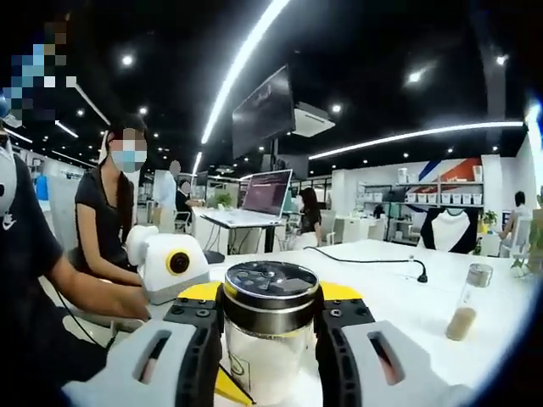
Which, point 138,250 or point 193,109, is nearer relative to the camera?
point 138,250

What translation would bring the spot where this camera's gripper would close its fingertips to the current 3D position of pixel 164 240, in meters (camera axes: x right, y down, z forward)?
(-0.115, -0.019, 0.025)

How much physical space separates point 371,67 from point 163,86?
3.518 m

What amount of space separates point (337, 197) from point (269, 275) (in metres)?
5.826

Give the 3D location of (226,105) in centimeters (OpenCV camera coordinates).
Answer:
(-87.9, -202.8, 325.7)

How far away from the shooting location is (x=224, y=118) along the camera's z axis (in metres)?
3.788

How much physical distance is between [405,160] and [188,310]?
605.0 cm

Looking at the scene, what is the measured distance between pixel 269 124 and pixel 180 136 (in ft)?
16.121

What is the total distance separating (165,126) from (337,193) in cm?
555.6

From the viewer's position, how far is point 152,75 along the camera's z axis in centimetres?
200.1

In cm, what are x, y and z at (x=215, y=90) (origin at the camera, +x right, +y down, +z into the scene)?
(-99.4, -207.3, 271.0)

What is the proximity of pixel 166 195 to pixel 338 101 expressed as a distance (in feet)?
11.716

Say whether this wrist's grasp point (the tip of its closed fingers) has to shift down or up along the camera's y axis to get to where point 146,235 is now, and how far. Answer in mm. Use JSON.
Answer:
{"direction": "up", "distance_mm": 21}

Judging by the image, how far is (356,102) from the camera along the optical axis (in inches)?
104.58

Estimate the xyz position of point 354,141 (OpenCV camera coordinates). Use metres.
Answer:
(2.273, -1.666, 4.227)

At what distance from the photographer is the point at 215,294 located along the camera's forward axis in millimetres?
84

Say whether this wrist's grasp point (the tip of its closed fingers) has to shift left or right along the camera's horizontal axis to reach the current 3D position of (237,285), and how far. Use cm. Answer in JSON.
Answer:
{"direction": "left", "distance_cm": 2.8}

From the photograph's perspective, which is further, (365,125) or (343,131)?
(343,131)

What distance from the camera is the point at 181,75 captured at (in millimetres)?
2168

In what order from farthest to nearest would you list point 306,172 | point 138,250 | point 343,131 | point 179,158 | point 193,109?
1. point 179,158
2. point 343,131
3. point 193,109
4. point 306,172
5. point 138,250

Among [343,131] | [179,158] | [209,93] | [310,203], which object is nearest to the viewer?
[310,203]

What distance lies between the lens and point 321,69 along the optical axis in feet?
6.689

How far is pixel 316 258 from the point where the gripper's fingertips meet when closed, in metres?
0.573

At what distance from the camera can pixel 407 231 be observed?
11.854ft

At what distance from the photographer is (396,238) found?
3.934 m

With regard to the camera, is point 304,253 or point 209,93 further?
point 209,93

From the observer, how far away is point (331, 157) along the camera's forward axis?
5406mm
